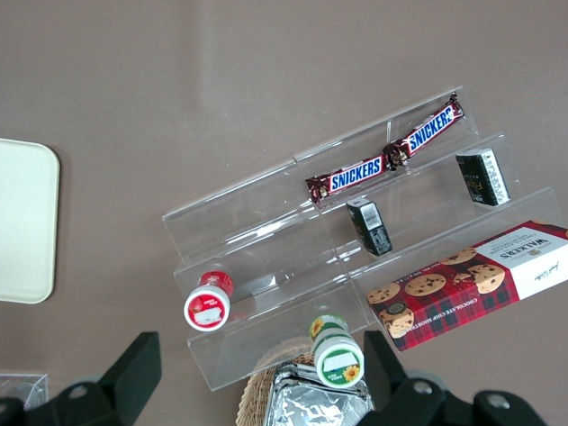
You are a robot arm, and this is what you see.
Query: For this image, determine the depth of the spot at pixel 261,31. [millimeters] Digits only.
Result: 543
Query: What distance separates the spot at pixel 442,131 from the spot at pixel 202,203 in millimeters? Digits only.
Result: 382
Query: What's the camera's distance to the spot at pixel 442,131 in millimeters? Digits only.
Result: 530
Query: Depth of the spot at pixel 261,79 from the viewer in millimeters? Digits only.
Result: 553
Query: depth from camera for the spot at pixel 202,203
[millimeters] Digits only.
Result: 569
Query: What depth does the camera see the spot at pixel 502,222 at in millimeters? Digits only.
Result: 498
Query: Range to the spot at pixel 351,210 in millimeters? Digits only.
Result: 496
